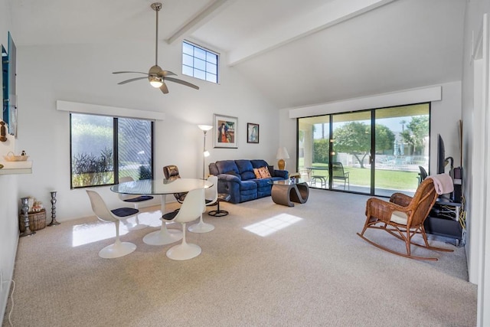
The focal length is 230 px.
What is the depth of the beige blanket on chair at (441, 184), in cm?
253.9
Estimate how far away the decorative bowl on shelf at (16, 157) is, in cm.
167.0
